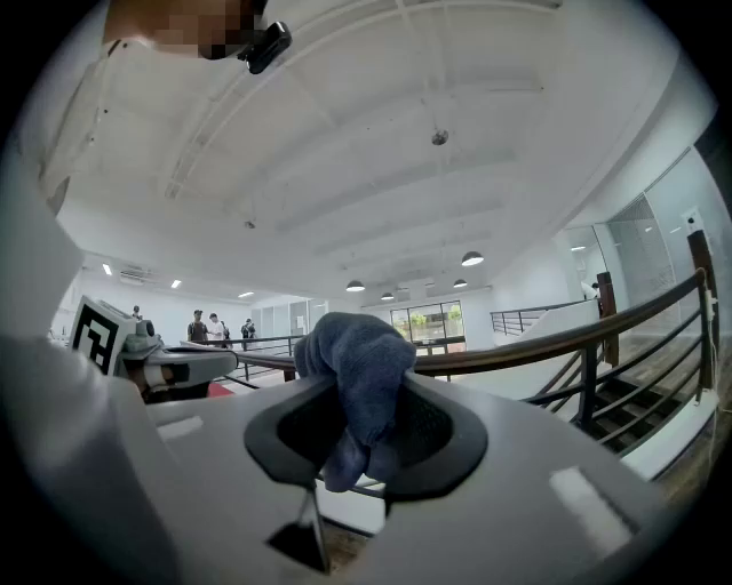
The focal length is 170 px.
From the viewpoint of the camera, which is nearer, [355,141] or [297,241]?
[355,141]

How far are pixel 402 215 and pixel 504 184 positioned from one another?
98.07 inches

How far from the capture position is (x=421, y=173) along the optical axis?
278.0 cm

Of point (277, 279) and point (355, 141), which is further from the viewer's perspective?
point (277, 279)

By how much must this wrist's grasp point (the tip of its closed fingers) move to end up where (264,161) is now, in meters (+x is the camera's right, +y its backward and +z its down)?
(-1.587, -1.994, -2.002)

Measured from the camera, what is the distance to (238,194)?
8.380ft

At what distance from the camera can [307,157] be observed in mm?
2202

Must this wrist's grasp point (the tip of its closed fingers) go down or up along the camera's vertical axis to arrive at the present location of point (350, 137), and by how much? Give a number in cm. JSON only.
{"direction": "up", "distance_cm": 216.7}

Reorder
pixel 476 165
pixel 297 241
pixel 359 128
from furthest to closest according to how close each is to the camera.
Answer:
pixel 297 241 > pixel 476 165 > pixel 359 128

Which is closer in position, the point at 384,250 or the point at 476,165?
the point at 476,165

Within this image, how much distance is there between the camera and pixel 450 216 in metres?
4.08

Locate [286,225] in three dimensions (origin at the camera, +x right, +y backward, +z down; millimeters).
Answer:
(-2008, -3931, -1521)

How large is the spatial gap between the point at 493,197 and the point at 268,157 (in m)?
4.62

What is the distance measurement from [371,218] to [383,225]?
1.528ft

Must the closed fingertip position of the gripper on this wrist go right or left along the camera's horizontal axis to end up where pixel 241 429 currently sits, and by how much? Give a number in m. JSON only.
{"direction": "left", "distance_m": 0.108}

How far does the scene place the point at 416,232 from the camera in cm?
465.5

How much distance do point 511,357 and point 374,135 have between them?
2884mm

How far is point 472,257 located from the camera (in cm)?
342.0

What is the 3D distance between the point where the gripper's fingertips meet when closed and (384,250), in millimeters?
5657

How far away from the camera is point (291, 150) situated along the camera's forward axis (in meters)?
2.02

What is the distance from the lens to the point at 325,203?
341.9 cm

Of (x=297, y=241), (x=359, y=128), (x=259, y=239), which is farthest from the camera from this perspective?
(x=297, y=241)

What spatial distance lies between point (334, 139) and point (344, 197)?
4.335 feet

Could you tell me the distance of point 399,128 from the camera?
190.4 centimetres

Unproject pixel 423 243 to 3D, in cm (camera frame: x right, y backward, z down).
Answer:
(181.0, -530.7, -137.7)

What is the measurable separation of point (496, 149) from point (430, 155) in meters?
1.21

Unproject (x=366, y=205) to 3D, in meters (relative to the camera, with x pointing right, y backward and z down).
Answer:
(-0.017, -3.597, -1.805)
